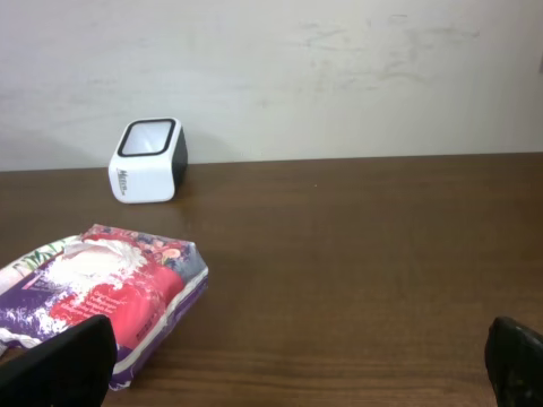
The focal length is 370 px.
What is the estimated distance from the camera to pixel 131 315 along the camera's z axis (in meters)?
0.269

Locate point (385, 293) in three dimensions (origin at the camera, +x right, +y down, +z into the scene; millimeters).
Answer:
(106, 84, 336)

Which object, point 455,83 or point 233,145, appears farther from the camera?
point 233,145

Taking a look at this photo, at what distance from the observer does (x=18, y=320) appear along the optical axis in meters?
0.276

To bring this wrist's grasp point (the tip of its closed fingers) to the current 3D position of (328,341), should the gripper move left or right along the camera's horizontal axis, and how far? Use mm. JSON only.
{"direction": "right", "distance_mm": 41}

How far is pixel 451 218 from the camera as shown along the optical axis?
1.425 ft

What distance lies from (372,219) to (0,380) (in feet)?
1.373

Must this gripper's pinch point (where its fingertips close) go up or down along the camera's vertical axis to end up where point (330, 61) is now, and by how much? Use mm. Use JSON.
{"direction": "up", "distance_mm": 249}

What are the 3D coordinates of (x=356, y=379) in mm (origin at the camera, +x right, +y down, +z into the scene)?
(63, 128, 264)

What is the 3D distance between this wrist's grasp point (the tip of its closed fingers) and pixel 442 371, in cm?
22.4

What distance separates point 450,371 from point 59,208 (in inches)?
21.14

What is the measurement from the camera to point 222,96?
59.4 cm

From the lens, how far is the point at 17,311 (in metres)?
0.280

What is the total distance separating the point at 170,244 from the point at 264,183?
24.7 cm

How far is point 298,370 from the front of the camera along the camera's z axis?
0.276 m

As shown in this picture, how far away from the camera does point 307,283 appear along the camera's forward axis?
1.179 feet

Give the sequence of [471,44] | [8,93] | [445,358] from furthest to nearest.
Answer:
[8,93] → [471,44] → [445,358]

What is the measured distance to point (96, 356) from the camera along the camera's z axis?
91 mm

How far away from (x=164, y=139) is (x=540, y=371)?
1.749 ft

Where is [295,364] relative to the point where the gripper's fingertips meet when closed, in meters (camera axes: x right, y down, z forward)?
(0.013, 0.089, 0.185)

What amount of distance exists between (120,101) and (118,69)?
0.050 m

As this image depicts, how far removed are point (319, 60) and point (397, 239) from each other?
0.990 ft

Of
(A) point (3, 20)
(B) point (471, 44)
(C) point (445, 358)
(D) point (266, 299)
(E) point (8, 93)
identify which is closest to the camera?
(C) point (445, 358)

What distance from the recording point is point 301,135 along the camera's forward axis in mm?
613

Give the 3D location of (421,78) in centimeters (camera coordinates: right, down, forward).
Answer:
(23.1, -19.2, 54.7)

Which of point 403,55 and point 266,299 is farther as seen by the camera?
point 403,55

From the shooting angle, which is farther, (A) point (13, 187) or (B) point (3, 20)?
(A) point (13, 187)
